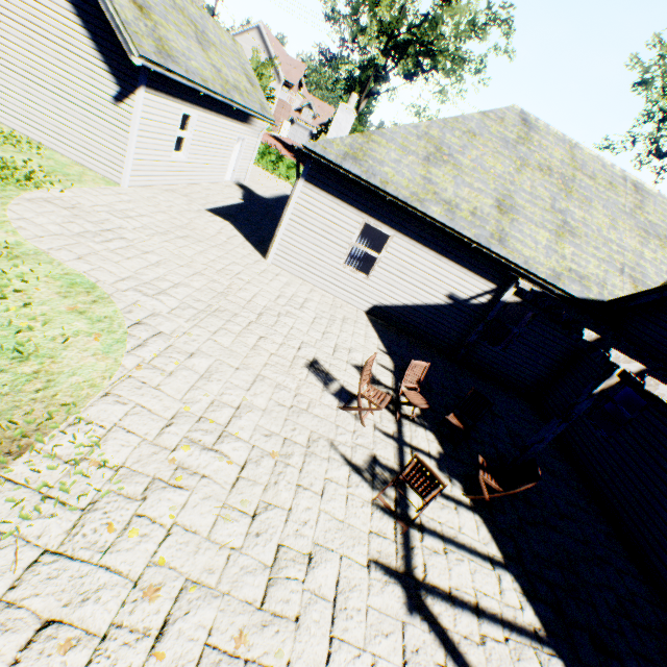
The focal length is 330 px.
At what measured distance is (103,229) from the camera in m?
7.58

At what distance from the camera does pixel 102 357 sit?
186 inches

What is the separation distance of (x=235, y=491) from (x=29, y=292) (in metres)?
4.41

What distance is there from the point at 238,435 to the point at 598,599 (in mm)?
6231

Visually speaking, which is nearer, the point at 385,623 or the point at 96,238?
the point at 385,623

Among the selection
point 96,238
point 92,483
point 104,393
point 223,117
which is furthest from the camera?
point 223,117

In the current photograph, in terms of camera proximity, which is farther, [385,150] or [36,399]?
[385,150]

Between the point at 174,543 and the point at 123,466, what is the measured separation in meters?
1.03

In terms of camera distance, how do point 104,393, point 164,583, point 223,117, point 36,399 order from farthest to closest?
point 223,117 > point 104,393 > point 36,399 > point 164,583

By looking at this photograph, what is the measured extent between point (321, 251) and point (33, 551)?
29.1ft

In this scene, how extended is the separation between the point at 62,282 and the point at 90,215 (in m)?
3.21

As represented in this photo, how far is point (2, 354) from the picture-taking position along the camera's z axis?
409 centimetres

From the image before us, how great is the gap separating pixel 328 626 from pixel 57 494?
295 centimetres

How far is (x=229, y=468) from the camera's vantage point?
4.23 m

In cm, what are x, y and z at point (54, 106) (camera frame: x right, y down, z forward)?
(-793, -645, 948)

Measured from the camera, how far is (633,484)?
7363mm

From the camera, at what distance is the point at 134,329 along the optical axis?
545 centimetres

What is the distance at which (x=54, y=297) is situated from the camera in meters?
5.24

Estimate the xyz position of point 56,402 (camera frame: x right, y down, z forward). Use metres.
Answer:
(-3.24, 0.81, 3.91)

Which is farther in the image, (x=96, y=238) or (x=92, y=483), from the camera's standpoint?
(x=96, y=238)

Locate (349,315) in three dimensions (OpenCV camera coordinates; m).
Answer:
(0.49, -0.55, 10.09)

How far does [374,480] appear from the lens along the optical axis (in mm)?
5168

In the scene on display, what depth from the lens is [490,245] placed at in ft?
30.7
